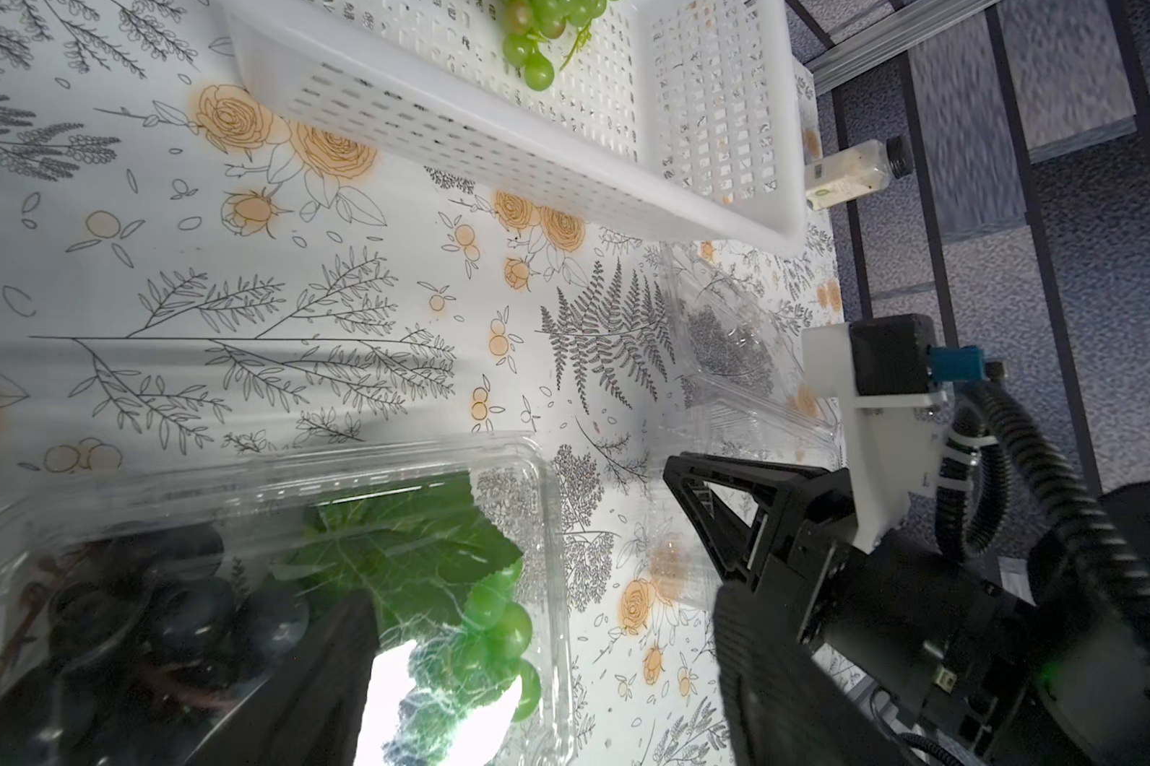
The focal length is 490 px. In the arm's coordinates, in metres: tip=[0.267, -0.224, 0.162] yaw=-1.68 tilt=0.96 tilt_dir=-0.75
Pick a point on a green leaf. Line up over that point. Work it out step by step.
Green leaf: at (409, 546)
Where the gripper would land: (352, 545)
Offset right in the picture: about 0.017 m
Offset up in the picture: about -0.001 m
Picture right, in the arm's axes = (cos(yaw), sin(yaw)) = (cos(-1.68), sin(-1.68)) = (-0.109, -0.994)
Picture up, in the arm's axes = (-sin(yaw), cos(yaw)) = (0.994, -0.109)
Move = offset right * picture right + offset up * picture up = 0.017 * (-0.109, -0.994) + (-0.001) * (0.994, -0.109) = (-0.003, -0.017) m
New position = tip + move = (0.267, -0.224) + (-0.003, -0.017) = (0.264, -0.241) m
Distance to move = sqrt((-0.003)^2 + (-0.017)^2) = 0.017 m
Lined up before the move (within 0.02 m)? 0.017 < 0.02, so yes
